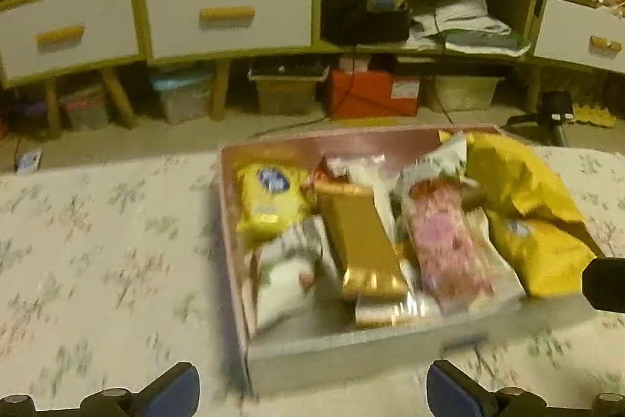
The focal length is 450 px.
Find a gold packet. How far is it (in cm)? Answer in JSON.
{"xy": [362, 244], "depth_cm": 25.9}
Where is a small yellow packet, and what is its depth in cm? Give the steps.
Location: (271, 195)
Edge pixels: (240, 201), (307, 201)
Size in the image = 307 - 240 = 67 px
Actual size ≈ 4.8 cm
Depth = focal length * actual size / size in the image = 450 * 4.8 / 67 = 32.2 cm
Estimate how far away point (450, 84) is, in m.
1.076
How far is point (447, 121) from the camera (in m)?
1.110
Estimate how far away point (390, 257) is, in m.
0.259
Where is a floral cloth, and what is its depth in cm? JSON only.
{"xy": [69, 283], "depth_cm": 30.7}
